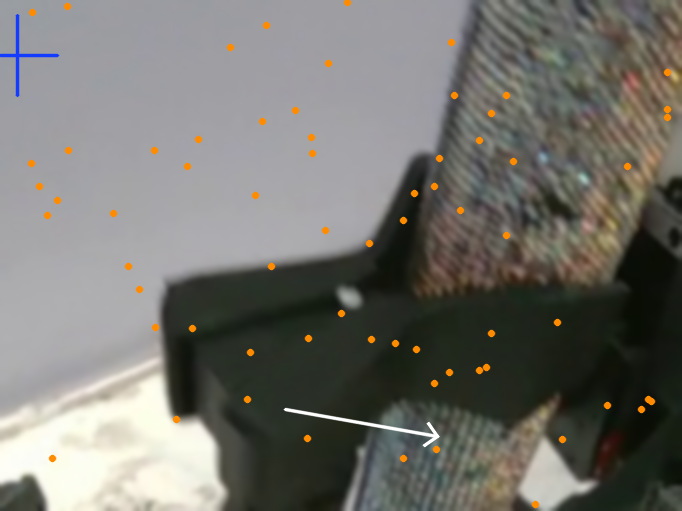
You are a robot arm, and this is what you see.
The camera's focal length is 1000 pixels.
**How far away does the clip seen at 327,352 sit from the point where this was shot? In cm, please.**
17.6 centimetres

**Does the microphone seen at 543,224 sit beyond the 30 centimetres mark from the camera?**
no

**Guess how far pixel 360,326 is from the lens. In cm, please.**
17.8 centimetres

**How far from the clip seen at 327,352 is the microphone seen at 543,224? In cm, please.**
4.4 centimetres

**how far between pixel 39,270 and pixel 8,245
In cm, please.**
3.0 centimetres

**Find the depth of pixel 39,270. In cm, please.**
49.5 centimetres

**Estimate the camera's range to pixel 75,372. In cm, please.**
56.2 centimetres

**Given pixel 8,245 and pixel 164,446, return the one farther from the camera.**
pixel 164,446

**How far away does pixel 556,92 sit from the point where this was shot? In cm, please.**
16.3 centimetres

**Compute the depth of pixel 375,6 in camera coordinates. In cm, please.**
58.1 centimetres

